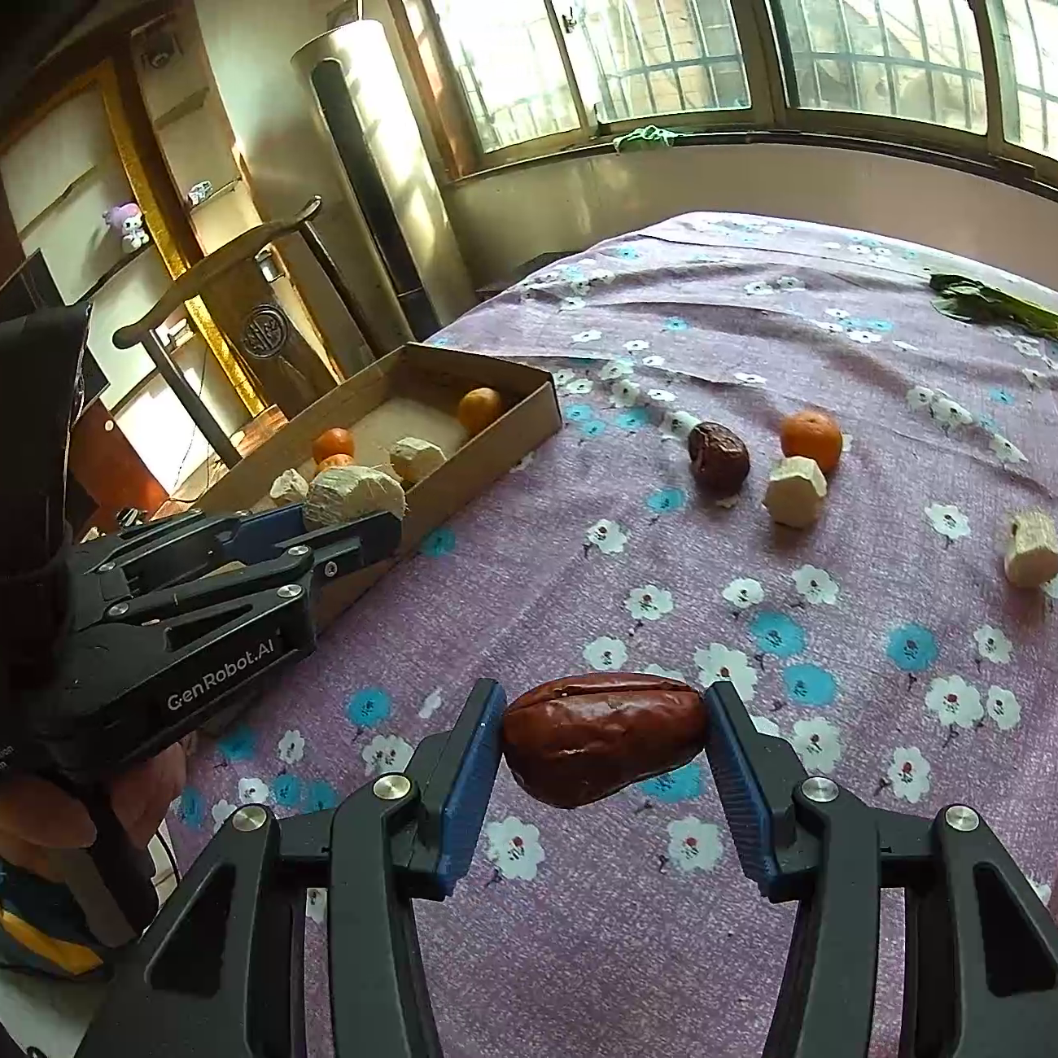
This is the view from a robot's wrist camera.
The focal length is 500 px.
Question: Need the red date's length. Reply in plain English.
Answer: around 4.5 cm

